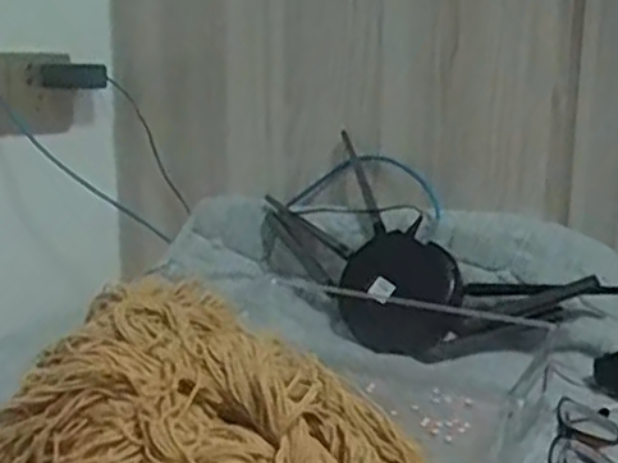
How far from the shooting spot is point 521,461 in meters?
0.559

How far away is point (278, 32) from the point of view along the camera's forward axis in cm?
92.1

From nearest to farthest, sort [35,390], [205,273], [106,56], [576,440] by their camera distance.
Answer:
[35,390], [576,440], [205,273], [106,56]

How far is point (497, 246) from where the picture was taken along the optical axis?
0.762 metres

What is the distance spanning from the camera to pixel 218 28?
0.958 m

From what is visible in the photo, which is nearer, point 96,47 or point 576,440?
point 576,440

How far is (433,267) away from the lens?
783mm

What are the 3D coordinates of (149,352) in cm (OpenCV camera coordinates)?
(-9.2, 6.9, 48.5)

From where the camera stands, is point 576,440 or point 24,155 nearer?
point 576,440

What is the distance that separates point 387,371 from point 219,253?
0.918 feet

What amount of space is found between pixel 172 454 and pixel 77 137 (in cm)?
70.2

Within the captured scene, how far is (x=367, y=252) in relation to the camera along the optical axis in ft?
2.680

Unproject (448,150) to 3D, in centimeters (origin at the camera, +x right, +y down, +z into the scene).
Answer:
(14.0, -8.2, 83.2)

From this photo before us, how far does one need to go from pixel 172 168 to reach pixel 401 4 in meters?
0.365

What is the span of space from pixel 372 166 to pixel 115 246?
1.216ft

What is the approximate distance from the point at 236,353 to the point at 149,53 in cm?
63.4

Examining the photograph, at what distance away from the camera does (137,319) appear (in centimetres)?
51.1

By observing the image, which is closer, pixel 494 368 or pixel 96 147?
pixel 494 368

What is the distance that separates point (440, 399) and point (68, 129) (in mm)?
617

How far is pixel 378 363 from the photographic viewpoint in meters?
0.727

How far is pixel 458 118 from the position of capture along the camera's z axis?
32.37 inches

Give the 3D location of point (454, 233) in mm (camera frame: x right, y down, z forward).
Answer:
(138, 2, 785)

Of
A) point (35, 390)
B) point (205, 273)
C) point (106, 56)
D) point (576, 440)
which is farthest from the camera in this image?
point (106, 56)
